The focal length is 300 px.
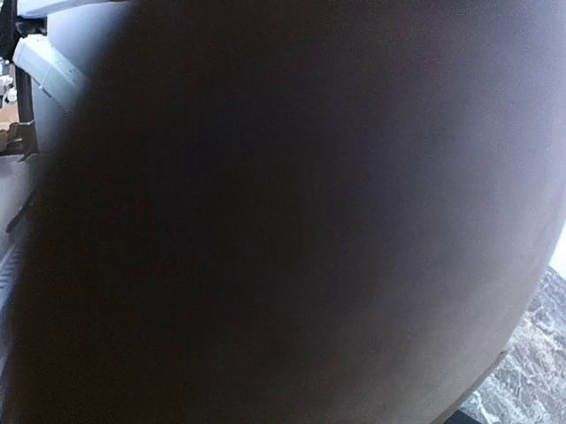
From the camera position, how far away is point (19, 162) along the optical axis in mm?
513

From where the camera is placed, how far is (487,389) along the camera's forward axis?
19.6 centimetres

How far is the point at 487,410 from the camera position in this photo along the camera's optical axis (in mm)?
177

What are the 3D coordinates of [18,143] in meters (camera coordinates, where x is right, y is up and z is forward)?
(-0.639, 0.173, 0.552)

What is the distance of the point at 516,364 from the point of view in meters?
0.217

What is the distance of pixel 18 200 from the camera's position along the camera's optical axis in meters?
0.377

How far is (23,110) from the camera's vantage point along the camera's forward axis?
0.522 m

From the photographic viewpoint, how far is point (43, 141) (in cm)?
57.7

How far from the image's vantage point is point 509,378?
0.203 m

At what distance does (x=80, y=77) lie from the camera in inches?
16.30
